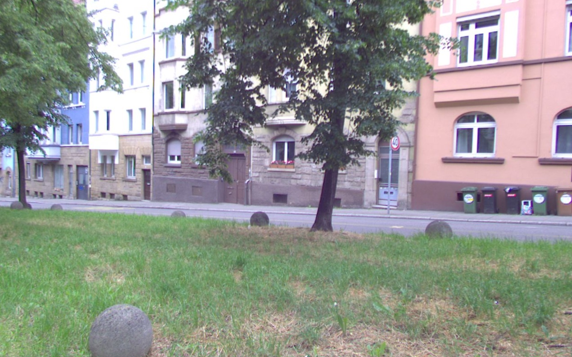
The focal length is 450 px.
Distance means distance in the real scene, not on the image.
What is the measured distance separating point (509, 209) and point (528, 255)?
1077 cm

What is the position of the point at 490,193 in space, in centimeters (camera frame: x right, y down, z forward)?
(705, 52, 1618)

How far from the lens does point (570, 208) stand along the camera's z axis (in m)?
14.7

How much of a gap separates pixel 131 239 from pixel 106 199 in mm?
27253

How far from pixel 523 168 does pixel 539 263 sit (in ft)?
39.2

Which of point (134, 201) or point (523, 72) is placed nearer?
point (523, 72)

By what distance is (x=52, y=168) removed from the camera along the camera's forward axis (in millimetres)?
39225

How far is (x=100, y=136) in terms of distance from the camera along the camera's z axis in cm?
3169

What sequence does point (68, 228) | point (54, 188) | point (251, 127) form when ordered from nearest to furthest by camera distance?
point (251, 127) → point (68, 228) → point (54, 188)

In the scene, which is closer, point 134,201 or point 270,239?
point 270,239

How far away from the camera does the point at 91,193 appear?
1364 inches

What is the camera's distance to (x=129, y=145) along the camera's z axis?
31335mm

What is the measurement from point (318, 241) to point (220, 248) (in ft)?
5.45

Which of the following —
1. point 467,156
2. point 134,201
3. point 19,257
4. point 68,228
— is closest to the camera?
point 19,257

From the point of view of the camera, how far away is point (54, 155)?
37704 mm

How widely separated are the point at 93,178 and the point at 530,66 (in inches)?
1179

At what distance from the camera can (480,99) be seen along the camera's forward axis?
55.1ft

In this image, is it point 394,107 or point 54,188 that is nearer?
point 394,107

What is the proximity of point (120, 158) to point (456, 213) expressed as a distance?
2389 centimetres

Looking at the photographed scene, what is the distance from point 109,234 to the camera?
9958 mm

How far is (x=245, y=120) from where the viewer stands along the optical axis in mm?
9701

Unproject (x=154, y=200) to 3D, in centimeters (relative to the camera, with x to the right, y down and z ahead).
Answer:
(-875, 143, 2925)

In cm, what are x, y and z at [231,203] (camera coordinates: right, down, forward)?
(-319, 139, 2557)
